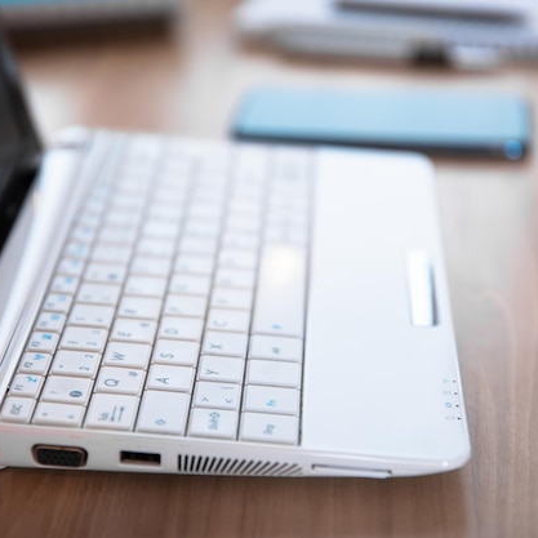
Comparing the laptop palm rest located at (x=377, y=316) with the blue smartphone located at (x=390, y=119), the object at greater depth is the blue smartphone.
A ruler laid along the blue smartphone located at (x=390, y=119) would read about 147 mm.
The overall length of the laptop vent grille located at (x=235, y=466) works out to 42 mm.
The distance from the camera to the white keyboard key located at (x=280, y=292) comes out to 490 mm.
